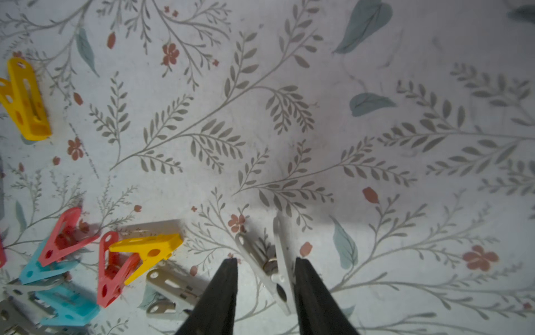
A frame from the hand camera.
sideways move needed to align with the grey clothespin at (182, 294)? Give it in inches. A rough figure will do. left: 2 inches
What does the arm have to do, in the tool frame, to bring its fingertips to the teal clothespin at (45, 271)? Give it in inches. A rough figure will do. left: 7 inches, down: 2 inches, forward: 2 inches
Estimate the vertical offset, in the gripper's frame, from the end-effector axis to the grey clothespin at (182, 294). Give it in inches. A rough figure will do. down: 2 inches
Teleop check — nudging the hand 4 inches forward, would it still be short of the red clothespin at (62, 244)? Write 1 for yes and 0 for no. 0
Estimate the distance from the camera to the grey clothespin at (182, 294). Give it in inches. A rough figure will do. 5 inches
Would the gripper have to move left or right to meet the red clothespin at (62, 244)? left
